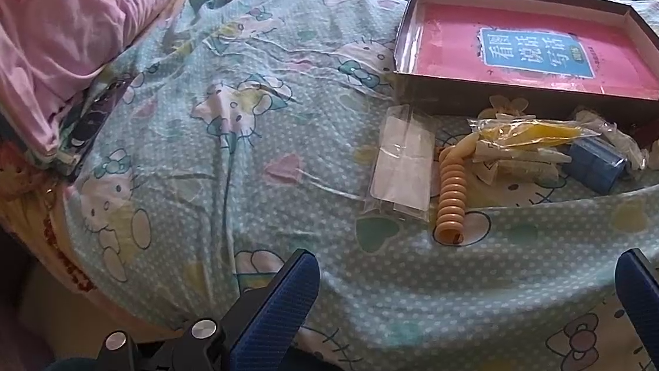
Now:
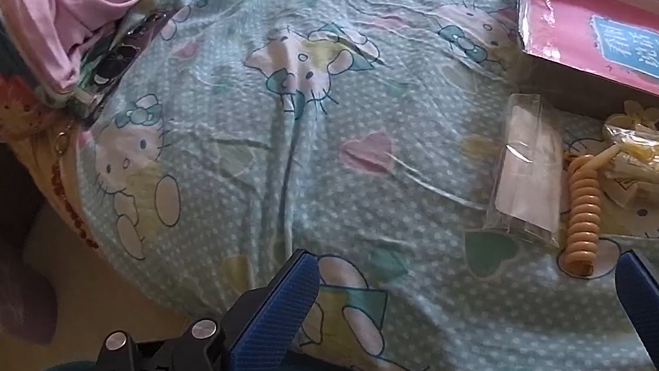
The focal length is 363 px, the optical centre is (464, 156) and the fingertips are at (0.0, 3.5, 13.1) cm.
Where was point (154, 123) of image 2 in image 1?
[125, 171]
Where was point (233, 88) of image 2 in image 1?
[183, 136]
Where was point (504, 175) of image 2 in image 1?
[377, 171]
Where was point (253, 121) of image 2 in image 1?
[199, 158]
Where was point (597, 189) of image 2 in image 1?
[463, 172]
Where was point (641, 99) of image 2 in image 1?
[506, 93]
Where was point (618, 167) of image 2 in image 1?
[479, 151]
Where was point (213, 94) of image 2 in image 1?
[168, 143]
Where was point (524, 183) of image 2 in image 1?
[394, 175]
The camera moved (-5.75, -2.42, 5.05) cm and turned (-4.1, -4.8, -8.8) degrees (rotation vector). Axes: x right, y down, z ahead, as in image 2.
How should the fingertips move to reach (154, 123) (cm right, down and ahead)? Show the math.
Same point in image 1: (125, 171)
Lens distortion: too large to triangulate
Estimated depth ≈ 19.3 cm
Right of the camera ≈ -22.8 cm
Down from the camera ≈ -2.3 cm
Offset = (right, down, depth) - fingertips = (-22.8, -2.3, 19.3) - (0.0, 3.5, 13.1) = (-22.8, -5.8, 6.2) cm
Between the fingers? no
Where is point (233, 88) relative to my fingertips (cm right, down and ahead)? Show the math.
Same point in image 1: (183, 136)
Lens distortion: too large to triangulate
Estimated depth ≈ 21.9 cm
Right of the camera ≈ -16.6 cm
Down from the camera ≈ -4.9 cm
Offset = (right, down, depth) - fingertips = (-16.6, -4.9, 21.9) - (0.0, 3.5, 13.1) = (-16.6, -8.4, 8.8) cm
Between the fingers? no
